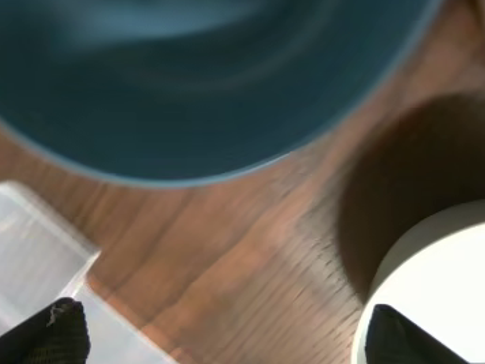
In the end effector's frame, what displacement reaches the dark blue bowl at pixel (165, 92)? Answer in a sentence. The move that takes the tool tip to the dark blue bowl, in its own frame, is 2 cm to the left, 3 cm up and 11 cm forward.
